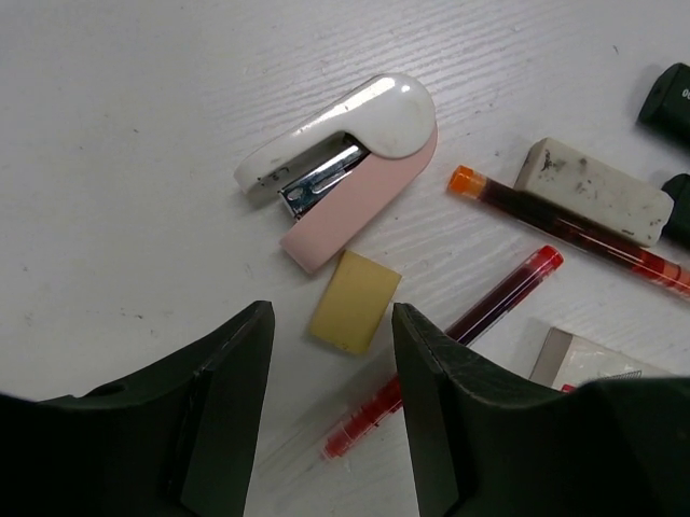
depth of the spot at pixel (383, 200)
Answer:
5.3 in
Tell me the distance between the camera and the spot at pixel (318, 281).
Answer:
6.2 in
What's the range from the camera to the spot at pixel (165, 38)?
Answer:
5.9 in
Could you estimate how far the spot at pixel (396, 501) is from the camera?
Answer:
6.5 in
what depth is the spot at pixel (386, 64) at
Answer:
6.1 in
